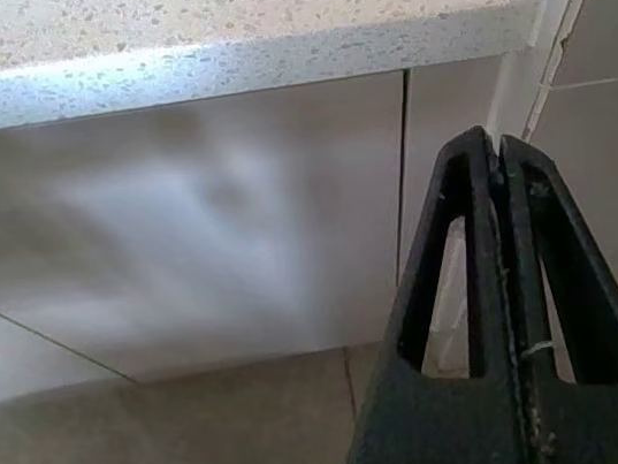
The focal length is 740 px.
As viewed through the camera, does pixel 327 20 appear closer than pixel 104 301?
Yes

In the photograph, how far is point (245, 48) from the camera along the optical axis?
0.32m

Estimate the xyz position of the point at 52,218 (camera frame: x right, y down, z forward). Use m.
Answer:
(-0.170, -0.010, 0.524)

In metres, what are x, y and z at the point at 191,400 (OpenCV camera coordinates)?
(-0.182, 0.263, 1.213)

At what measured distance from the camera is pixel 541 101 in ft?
1.22

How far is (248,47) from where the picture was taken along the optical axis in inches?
12.64

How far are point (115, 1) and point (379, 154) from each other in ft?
0.70

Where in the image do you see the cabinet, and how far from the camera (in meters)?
(145, 232), 0.570 meters

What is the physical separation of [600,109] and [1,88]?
0.30 metres

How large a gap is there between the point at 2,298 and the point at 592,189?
1.649 feet

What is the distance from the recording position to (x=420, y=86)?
41.2cm

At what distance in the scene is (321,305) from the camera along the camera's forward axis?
2.871 feet

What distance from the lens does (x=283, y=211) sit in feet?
1.86

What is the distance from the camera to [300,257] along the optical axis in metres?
0.68

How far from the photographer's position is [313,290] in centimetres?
81.2

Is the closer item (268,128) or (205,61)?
(205,61)

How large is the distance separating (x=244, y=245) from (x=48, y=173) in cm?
20.5

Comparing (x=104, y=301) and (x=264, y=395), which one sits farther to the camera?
(x=264, y=395)
